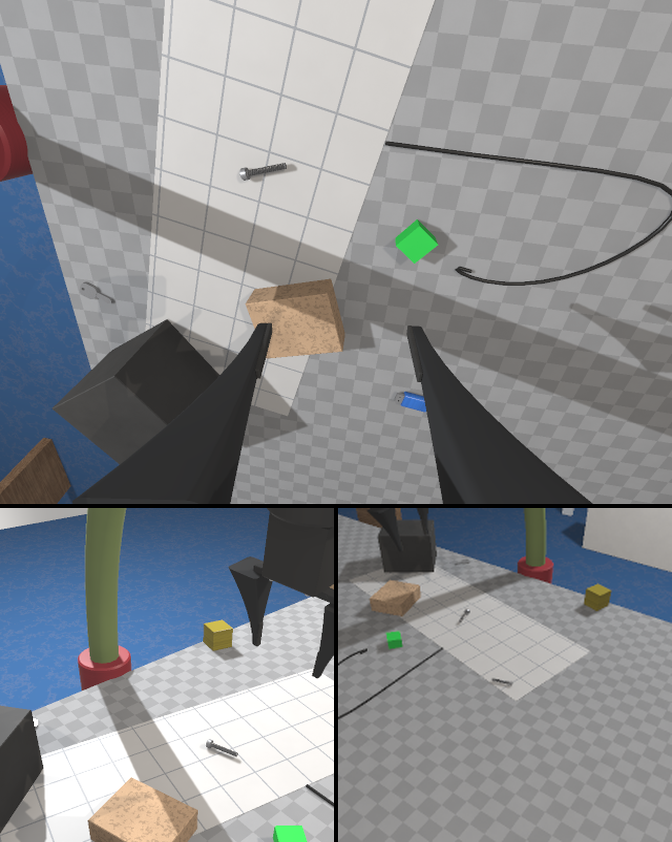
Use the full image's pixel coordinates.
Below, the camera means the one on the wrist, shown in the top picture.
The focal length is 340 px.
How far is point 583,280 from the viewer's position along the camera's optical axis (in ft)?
1.090

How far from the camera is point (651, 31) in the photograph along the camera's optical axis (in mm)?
246

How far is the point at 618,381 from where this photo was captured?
0.377 meters

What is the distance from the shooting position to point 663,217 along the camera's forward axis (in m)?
0.299

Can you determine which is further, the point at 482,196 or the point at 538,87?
the point at 482,196

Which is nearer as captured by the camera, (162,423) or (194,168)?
(194,168)

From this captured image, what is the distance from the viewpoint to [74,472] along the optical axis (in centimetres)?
207.9

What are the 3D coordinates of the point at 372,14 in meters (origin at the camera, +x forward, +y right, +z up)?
(0.260, 0.028, 0.181)

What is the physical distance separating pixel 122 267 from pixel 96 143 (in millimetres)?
136

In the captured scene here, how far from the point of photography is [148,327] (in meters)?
0.422

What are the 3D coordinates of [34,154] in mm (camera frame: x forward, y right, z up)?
(342, -301, 98)

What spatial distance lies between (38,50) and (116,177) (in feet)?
0.388

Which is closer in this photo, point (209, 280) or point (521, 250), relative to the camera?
point (521, 250)

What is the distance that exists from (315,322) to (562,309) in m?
0.251

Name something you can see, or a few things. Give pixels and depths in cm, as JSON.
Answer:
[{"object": "bolt", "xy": [265, 169], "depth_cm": 31.2}, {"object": "block", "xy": [416, 241], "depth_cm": 31.5}, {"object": "plug", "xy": [410, 401], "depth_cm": 41.2}, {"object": "key", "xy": [93, 292], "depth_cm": 40.5}, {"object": "box", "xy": [300, 318], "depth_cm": 35.2}]

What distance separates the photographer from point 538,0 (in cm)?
24.6

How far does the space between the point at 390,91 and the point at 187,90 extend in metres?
0.175

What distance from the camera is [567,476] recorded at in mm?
450
